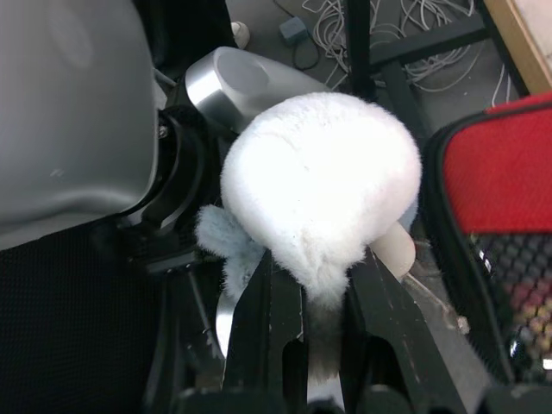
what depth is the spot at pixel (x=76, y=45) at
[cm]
11.7 cm.
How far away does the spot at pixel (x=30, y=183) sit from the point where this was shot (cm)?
11.4 cm.
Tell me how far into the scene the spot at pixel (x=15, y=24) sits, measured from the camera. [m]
0.099 m.
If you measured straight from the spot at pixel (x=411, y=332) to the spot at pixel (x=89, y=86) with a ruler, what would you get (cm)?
12.9 cm.
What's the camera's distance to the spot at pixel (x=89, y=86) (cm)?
12.2 cm.
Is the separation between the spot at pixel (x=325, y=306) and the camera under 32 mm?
No.
